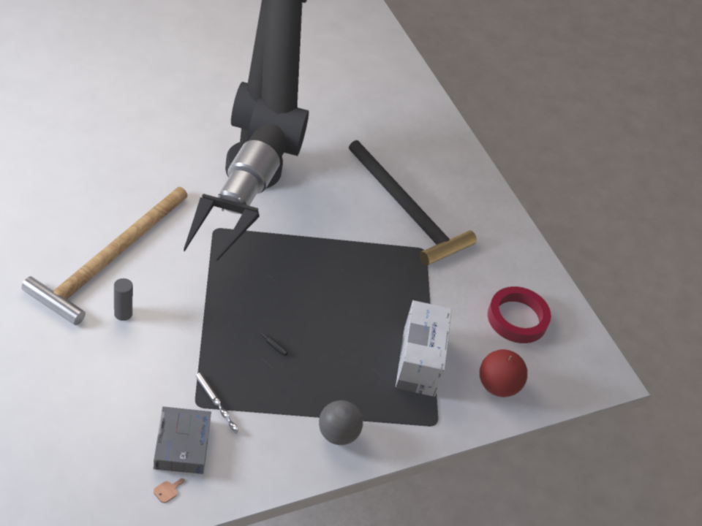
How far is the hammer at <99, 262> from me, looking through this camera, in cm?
181 centimeters
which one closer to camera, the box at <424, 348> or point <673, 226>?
The box at <424, 348>
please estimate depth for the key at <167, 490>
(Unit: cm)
158 centimeters
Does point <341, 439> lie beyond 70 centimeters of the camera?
Yes
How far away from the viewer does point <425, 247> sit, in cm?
198 centimeters
